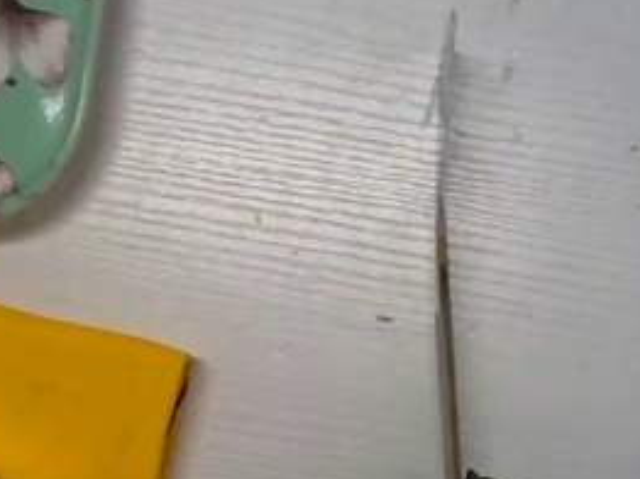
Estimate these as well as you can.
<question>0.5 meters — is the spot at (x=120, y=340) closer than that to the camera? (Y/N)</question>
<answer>Y</answer>
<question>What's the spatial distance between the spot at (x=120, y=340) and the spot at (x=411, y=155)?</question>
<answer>roughly 0.108 meters</answer>
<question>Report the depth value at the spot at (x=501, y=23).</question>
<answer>roughly 0.311 meters</answer>
